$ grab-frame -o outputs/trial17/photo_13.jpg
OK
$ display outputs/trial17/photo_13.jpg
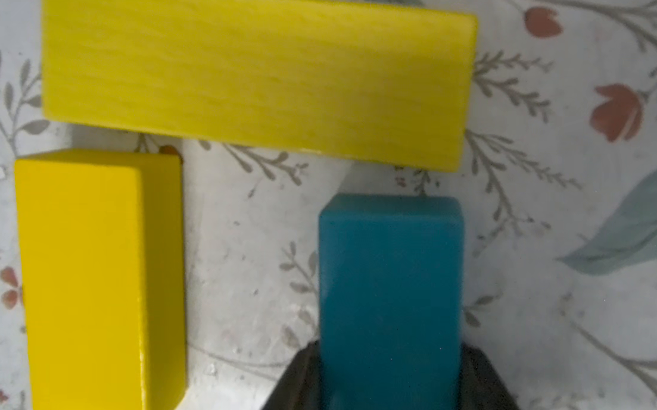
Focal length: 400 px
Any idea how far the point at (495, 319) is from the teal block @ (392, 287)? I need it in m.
~0.032 meters.

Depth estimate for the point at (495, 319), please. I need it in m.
~0.095 meters.

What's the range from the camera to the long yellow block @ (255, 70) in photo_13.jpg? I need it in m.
~0.080 meters.

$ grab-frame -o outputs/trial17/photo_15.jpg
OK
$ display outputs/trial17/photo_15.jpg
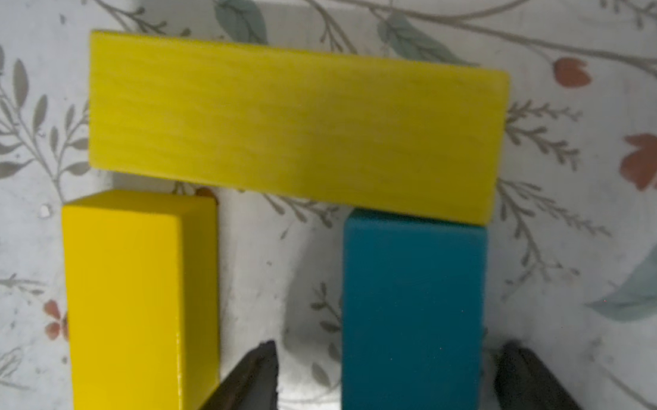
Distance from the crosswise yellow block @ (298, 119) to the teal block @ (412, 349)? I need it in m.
~0.051 meters.

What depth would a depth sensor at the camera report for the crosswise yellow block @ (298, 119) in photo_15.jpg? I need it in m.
~0.083 meters.

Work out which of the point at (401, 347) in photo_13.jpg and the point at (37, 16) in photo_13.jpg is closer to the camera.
The point at (401, 347) in photo_13.jpg.

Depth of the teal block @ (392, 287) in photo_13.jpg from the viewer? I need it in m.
~0.082 meters.

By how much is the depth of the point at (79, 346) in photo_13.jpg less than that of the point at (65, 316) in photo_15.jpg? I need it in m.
0.025 meters.

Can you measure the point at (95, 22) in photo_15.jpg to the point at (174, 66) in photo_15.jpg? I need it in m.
~0.036 meters.

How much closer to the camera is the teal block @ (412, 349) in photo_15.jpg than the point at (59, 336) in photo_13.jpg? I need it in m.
0.020 meters.

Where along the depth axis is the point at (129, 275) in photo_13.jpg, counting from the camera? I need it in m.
~0.098 meters.

